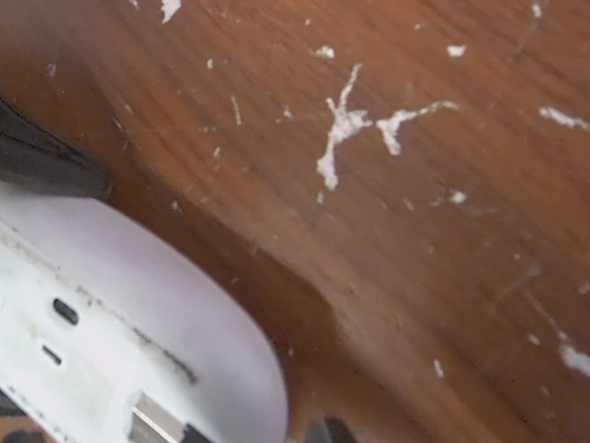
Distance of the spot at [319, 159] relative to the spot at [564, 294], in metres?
It's about 0.051 metres.
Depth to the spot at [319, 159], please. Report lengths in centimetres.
It's roughly 13.8 centimetres from the lens.
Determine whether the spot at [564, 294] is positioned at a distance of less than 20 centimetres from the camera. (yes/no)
yes
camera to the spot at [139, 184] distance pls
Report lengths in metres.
Its depth is about 0.153 metres.
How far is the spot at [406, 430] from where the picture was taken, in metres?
About 0.139 metres.
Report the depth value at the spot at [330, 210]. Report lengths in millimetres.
Maybe 139 millimetres.
